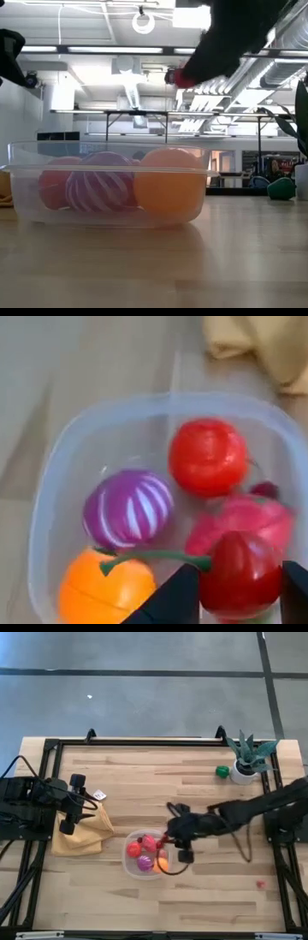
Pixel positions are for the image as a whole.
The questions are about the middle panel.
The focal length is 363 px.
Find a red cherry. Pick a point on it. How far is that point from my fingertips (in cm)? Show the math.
Where the fingertips would meet: pixel (244, 579), depth ≈ 10.9 cm
Red cherry: pixel (240, 574), depth ≈ 9.6 cm
Forward = object depth - fingertip depth = 9.6 - 10.9 = -1.3 cm
Right of the fingertips ≈ -0.2 cm
Down from the fingertips ≈ -0.3 cm
Straight-line distance = √(forward² + right² + down²) = √((-1.3)² + (-0.2)² + (-0.3)²) = 1.3 cm
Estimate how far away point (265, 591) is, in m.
0.097
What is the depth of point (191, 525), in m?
0.254
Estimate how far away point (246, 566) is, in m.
0.096
